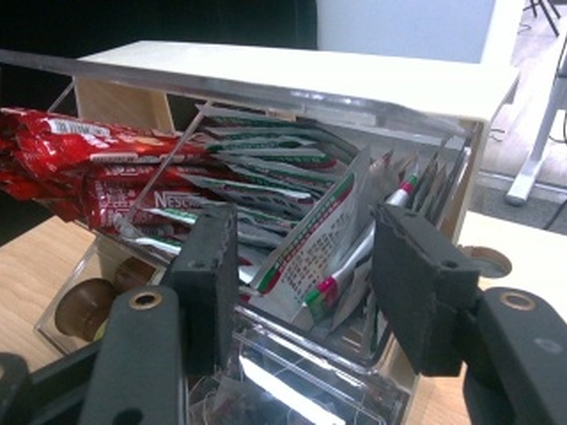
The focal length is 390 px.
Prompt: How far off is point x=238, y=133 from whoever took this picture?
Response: 19.3 cm

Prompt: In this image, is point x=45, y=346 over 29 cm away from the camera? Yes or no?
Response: Yes

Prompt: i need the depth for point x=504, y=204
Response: 157.1 cm

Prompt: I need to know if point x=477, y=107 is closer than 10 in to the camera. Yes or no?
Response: Yes

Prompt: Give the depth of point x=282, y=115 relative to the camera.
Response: 17.6 cm

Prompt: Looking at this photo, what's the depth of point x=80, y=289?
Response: 30.6 cm

